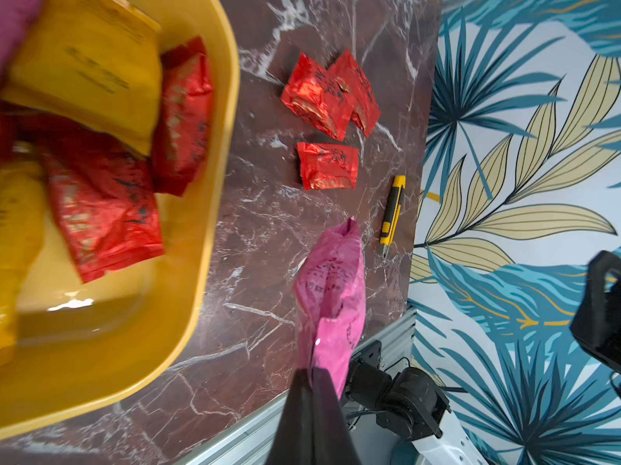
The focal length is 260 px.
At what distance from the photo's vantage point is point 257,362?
1.038 feet

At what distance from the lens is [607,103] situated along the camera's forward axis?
473 mm

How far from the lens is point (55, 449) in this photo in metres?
0.18

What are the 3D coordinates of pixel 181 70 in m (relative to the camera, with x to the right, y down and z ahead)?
(-0.084, -0.099, 0.169)

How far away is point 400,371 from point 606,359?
51.8 centimetres

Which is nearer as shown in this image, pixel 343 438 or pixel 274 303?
pixel 343 438

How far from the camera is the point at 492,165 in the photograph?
1.942ft

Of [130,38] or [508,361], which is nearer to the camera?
[130,38]

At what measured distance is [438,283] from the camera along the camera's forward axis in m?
0.68

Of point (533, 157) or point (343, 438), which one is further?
point (533, 157)

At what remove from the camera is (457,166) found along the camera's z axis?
25.18 inches

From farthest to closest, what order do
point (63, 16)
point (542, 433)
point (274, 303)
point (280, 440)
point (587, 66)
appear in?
point (542, 433) → point (587, 66) → point (274, 303) → point (63, 16) → point (280, 440)

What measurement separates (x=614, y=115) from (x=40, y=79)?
2.500 ft

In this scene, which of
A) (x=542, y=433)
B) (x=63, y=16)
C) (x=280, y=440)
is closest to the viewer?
(x=280, y=440)

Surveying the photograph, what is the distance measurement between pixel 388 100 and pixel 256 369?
45.8 cm

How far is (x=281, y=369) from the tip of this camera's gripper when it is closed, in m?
0.28

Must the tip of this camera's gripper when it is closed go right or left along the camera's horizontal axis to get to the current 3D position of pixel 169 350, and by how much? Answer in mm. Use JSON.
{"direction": "left", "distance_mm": 93}

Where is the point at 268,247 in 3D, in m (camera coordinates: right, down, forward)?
(-0.050, 0.016, 0.306)

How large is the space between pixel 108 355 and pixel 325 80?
30.5 cm

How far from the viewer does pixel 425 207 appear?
0.69 m

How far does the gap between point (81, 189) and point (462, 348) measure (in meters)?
0.77

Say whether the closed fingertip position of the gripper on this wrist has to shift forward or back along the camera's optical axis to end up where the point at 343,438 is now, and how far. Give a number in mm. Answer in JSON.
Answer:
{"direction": "back", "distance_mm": 32}

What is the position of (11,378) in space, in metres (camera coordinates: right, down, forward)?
(-0.157, 0.072, 0.136)

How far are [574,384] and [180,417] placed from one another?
706 mm

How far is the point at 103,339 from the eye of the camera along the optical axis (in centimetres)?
18.2

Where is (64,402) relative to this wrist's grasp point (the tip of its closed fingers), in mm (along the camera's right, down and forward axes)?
(-130, 34, 41)

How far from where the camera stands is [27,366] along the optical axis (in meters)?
0.14
